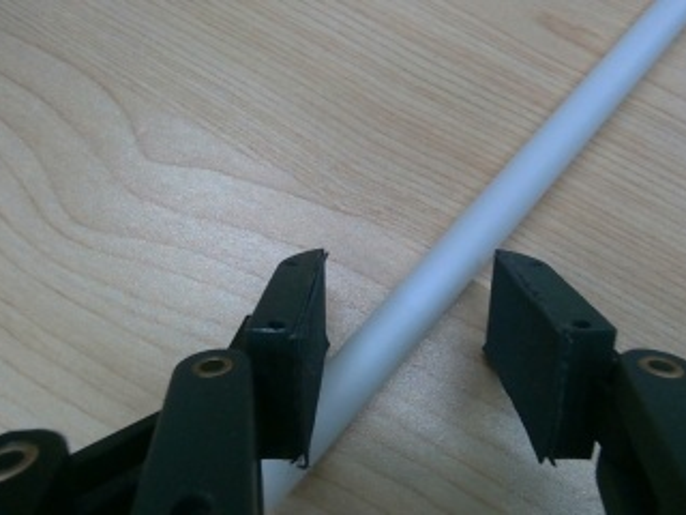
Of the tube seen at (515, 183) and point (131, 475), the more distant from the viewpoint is the tube seen at (515, 183).
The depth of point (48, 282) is 11.9 cm.
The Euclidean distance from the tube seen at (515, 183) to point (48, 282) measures 11.9 cm.
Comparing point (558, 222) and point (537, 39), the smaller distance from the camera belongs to point (558, 222).
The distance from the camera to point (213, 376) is 6.4 cm.
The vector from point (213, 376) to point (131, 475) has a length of 1.6 cm.
